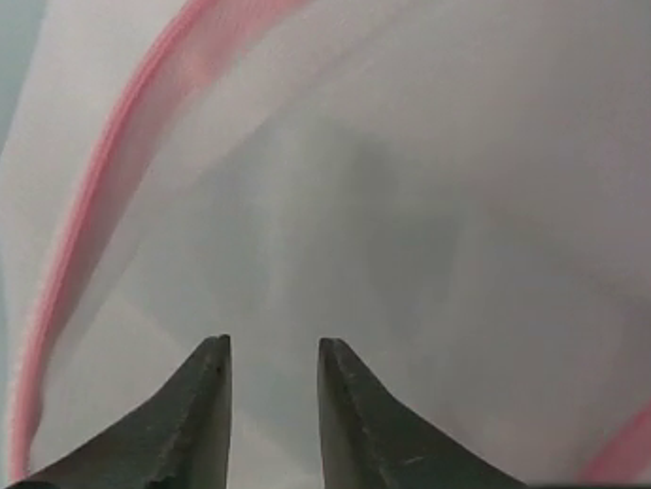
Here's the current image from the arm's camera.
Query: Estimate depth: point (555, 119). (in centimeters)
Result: 17.4 cm.
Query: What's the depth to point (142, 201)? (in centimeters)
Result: 24.2 cm.
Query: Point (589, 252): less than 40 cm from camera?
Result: Yes.
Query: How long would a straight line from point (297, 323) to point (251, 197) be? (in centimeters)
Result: 4.0 cm.
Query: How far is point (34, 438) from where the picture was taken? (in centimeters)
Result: 27.7 cm.
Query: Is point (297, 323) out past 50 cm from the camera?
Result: No.
